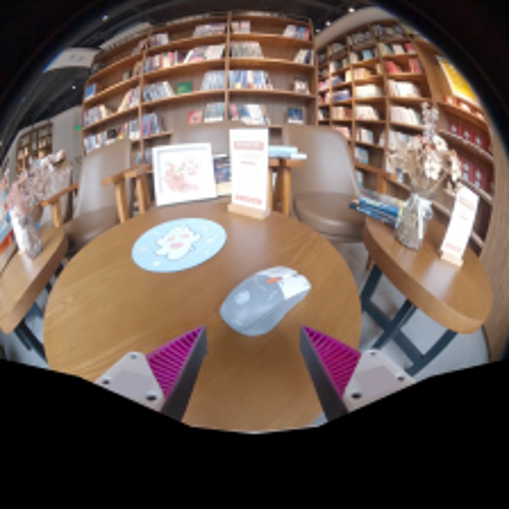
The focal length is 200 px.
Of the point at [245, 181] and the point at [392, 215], the point at [245, 181] is higher.
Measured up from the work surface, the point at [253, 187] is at 7.1 cm.
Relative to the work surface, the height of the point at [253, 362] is 0.0 cm.
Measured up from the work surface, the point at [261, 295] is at 3.4 cm.
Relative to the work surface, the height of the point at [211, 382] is 0.0 cm.
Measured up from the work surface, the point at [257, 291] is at 3.5 cm.
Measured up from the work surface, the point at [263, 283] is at 3.6 cm.
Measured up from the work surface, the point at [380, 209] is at 2.9 cm.
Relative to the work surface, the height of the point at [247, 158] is 14.3 cm.
